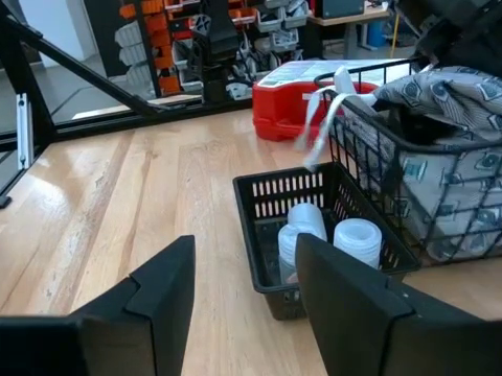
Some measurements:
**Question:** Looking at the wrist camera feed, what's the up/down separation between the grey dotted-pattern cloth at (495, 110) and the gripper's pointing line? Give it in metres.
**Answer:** 0.028 m up.

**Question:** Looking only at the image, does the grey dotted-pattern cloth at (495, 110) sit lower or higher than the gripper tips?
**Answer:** Higher.

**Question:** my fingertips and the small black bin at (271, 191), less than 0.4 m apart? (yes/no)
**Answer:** Yes.

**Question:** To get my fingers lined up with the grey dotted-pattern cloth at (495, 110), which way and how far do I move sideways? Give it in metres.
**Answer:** 0.176 m to the right.

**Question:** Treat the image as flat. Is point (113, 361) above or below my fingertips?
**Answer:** Below.

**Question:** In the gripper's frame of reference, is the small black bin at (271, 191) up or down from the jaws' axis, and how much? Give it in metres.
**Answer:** 0.073 m down.

